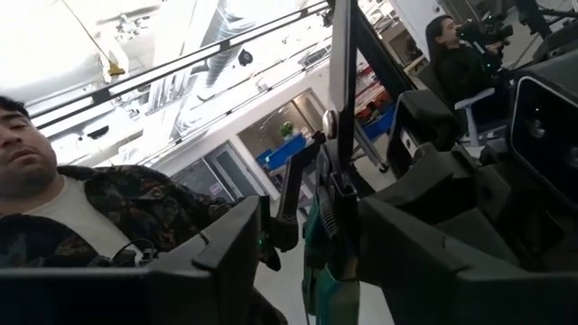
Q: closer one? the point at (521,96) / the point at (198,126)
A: the point at (521,96)
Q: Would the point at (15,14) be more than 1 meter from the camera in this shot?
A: yes
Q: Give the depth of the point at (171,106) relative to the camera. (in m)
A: 4.32 meters
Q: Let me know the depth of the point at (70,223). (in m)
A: 0.63 meters
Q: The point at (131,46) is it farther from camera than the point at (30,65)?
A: yes
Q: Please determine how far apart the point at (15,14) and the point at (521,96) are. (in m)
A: 3.01 meters
